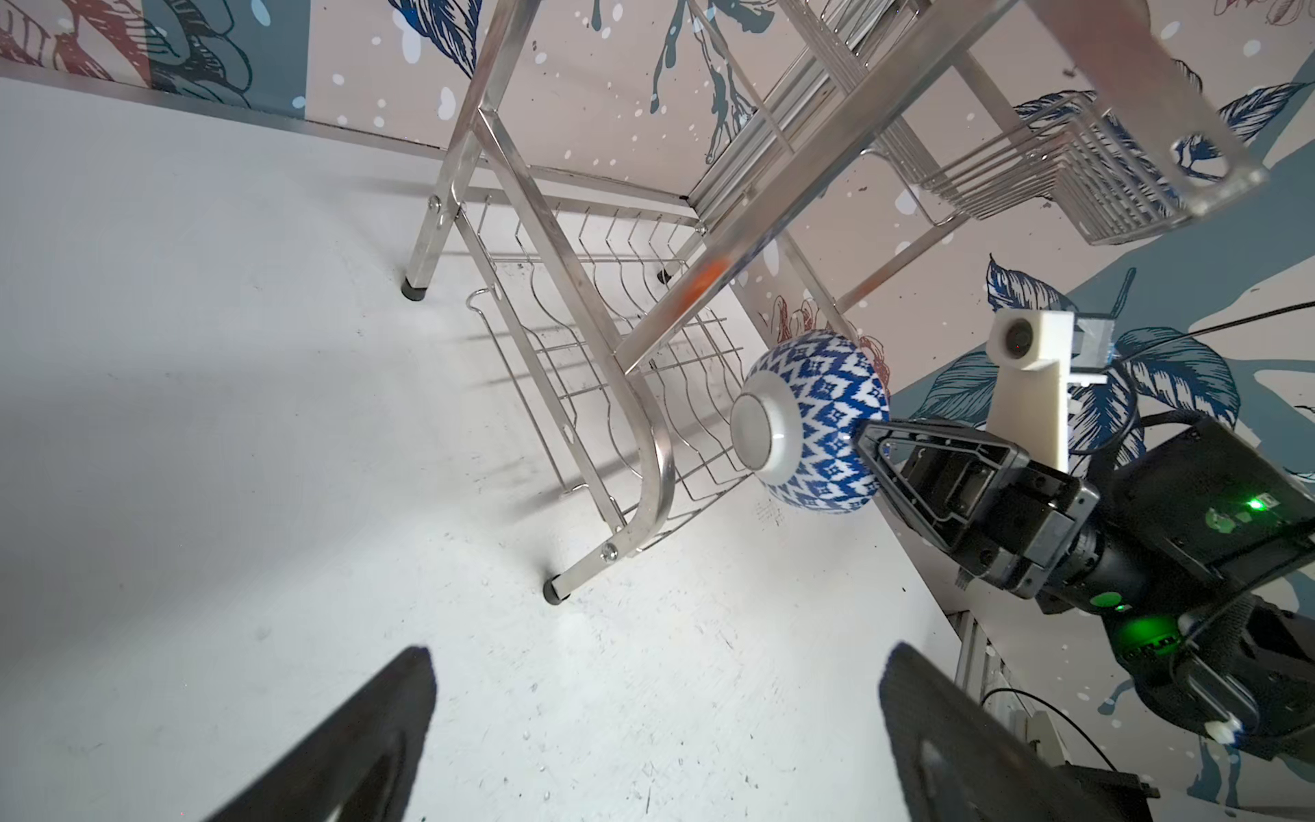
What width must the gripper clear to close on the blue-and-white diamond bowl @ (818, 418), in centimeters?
Maybe 7.3 cm.
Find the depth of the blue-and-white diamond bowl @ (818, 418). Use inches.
About 10.3 in.
